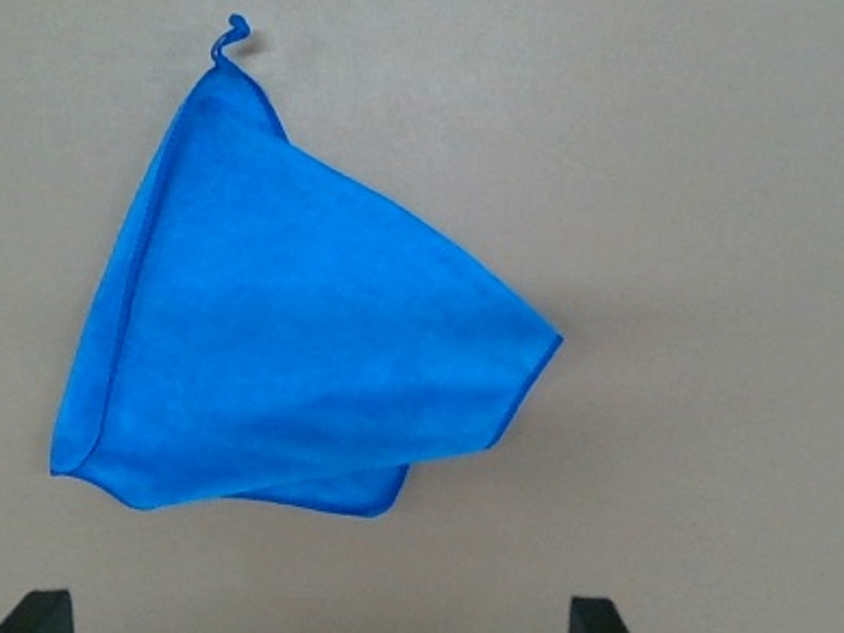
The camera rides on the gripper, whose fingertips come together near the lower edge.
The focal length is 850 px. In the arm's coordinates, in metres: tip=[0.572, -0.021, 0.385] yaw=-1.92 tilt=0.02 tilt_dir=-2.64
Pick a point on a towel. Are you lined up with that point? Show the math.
Towel: at (294, 349)
Going straight down, the gripper lands at: (353, 323)
Gap right in the picture ≈ -0.039 m
Gap up in the picture ≈ -0.016 m
Picture right, in the arm's axes = (cos(yaw), sin(yaw)) = (cos(-1.92), sin(-1.92)) = (-0.342, -0.940)
Picture up, in the arm's axes = (-sin(yaw), cos(yaw)) = (0.940, -0.342)
Move = gap right * picture right + gap up * picture up = -0.039 * (-0.342, -0.940) + (-0.016) * (0.940, -0.342) = (-0.002, 0.042) m
New position = tip + move = (0.572, -0.021) + (-0.002, 0.042) = (0.570, 0.021) m
Distance to move = sqrt((-0.002)^2 + 0.042^2) = 0.042 m
Lined up (within 0.02 m)? 0.042 >= 0.02, so no
